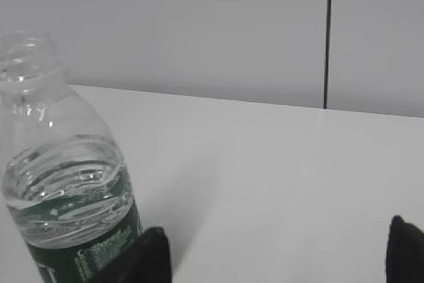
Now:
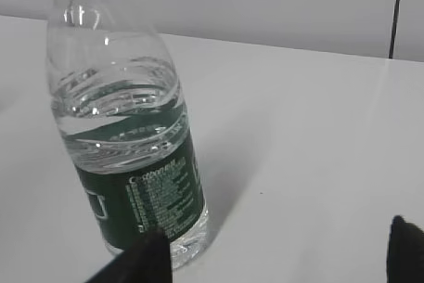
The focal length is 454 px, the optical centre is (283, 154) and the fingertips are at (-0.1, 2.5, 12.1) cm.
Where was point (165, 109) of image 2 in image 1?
[113, 184]
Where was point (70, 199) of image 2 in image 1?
[18, 266]
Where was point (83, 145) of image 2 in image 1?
[33, 224]
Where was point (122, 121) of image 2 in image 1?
[70, 197]
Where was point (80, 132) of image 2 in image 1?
[28, 207]
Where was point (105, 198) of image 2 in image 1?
[55, 270]
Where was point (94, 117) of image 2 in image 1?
[42, 198]
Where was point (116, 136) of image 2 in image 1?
[65, 214]
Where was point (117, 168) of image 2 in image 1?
[66, 242]
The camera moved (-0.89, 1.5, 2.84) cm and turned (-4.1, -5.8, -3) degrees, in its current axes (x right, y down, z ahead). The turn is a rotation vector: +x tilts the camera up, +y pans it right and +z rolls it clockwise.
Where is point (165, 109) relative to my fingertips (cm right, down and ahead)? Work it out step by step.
Match in image 1: (113, 184)
Lens distortion: small
With the camera's turn undone = (113, 184) rotated by (4.1, 5.8, 3) degrees = (163, 144)
Disparity in y = 144 - 109 = 35 px
Pixels from centre = 144 - 154 = -10 px
Depth = (focal length * move down - pixels from centre * move ahead) / disparity = (454 * 1.5 - (-10) * 2.84) / 35 = (681 - (-28.4)) / 35 = 709.4 / 35 = 20.3 cm
Right of the camera = (x - centre x) * depth / focal length = (165 - 283) * 20.3 / 454 = -5.3 cm
Down from the camera = (y - centre y) * depth / focal length = (109 - 154) * 20.3 / 454 = -2.0 cm
From the fingertips = (right, down, depth) - fingertips = (-5.3, -2.0, 20.3) - (-0.1, 2.5, 12.1) = (-5.2, -4.5, 8.2) cm
Between the fingers? no
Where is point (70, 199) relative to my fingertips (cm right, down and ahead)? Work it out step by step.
Match in image 1: (18, 266)
Lens distortion: small
With the camera's turn undone = (18, 266) rotated by (4.1, 5.8, 3) degrees = (75, 215)
Disparity in y = 215 - 199 = 16 px
Pixels from centre = 215 - 154 = 61 px
Depth = (focal length * move down - pixels from centre * move ahead) / disparity = (454 * 1.5 - 61 * 2.84) / 16 = (681 - 173.24) / 16 = 507.76 / 16 = 31.7 cm
Right of the camera ≈ -14.7 cm
Down from the camera ≈ 3.2 cm
From the fingertips = (right, down, depth) - fingertips = (-14.7, 3.2, 31.7) - (-0.1, 2.5, 12.1) = (-14.6, 0.7, 19.6) cm
Between the fingers? no
